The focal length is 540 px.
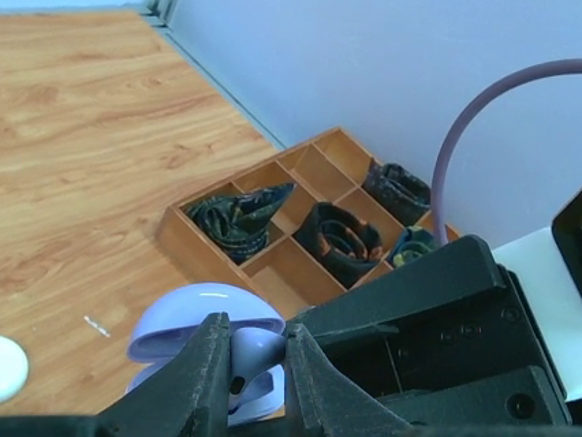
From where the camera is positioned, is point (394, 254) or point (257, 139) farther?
point (257, 139)

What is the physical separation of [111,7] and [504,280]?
0.789m

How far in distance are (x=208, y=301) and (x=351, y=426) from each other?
0.260ft

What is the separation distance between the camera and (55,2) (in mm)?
734

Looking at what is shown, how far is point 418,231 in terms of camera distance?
626mm

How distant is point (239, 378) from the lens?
14.0 centimetres

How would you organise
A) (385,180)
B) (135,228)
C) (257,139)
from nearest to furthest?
(135,228) → (385,180) → (257,139)

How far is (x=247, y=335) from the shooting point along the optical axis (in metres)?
0.141

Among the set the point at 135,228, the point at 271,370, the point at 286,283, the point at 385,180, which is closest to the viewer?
the point at 271,370

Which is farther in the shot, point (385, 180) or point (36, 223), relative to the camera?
point (385, 180)

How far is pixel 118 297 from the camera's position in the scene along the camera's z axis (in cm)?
45.1

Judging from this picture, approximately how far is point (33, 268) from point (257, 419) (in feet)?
1.101

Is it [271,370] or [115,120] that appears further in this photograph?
[115,120]

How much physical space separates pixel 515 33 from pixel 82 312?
548 mm

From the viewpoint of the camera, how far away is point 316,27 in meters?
0.760

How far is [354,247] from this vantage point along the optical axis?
1.881ft

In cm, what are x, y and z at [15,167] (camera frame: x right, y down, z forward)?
(-26.0, -4.9, 49.4)

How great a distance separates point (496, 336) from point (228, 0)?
756mm

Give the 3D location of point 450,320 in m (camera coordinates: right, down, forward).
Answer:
(0.057, 0.037, 0.193)

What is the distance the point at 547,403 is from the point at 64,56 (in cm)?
65.3

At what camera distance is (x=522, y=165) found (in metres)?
0.665

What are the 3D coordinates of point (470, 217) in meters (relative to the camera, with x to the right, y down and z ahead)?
(0.236, 0.000, 0.721)

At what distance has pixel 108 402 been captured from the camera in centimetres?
38.2
